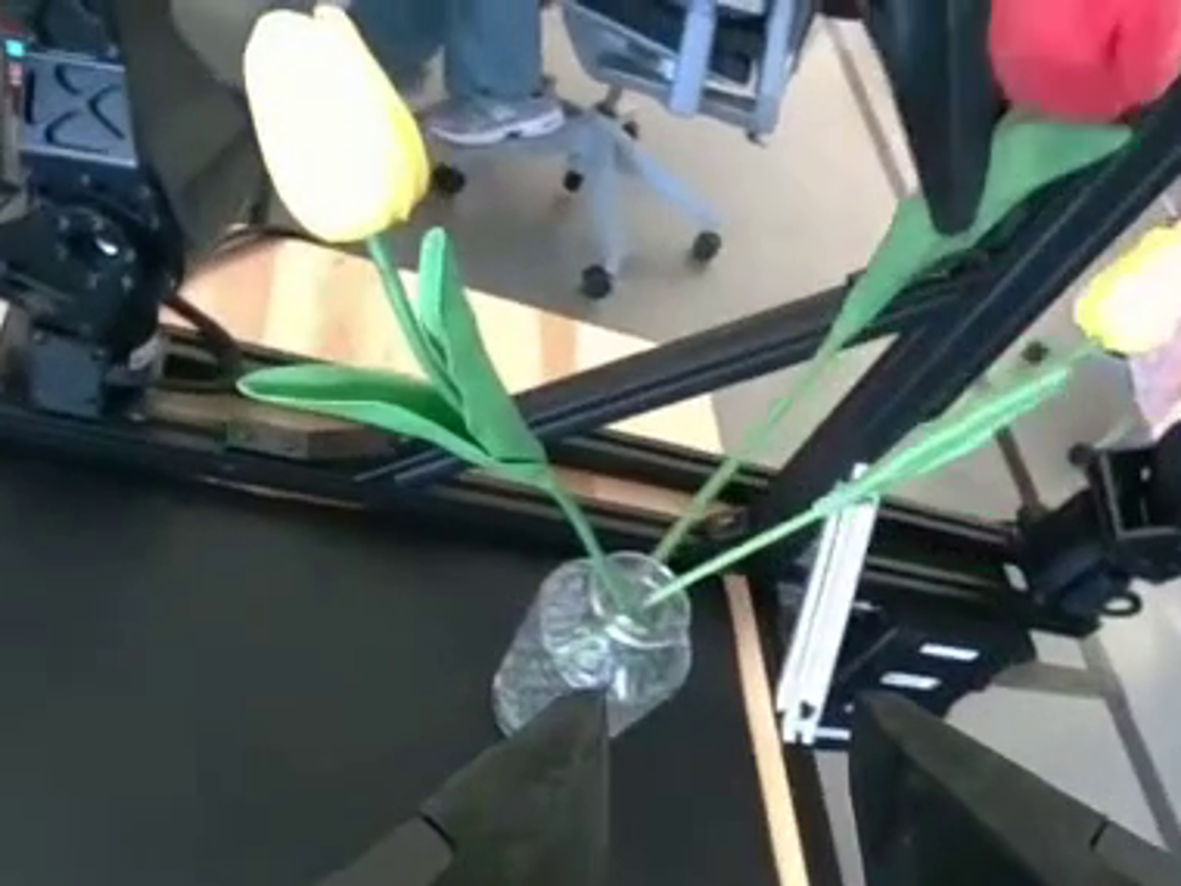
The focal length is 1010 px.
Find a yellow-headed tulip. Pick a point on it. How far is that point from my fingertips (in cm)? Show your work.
Where the fingertips would meet: pixel (743, 744), depth ≈ 11.0 cm
Yellow-headed tulip: pixel (337, 122), depth ≈ 20.6 cm
Forward = object depth − fingertip depth = 20.6 − 11.0 = 9.6 cm
Right of the fingertips ≈ -7.4 cm
Down from the fingertips ≈ -11.1 cm
Total distance = √(forward² + right² + down²) = √(9.6² + (-7.4)² + (-11.1)²) = 16.4 cm
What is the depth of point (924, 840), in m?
0.084
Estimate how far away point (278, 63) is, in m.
0.202
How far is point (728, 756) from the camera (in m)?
0.518
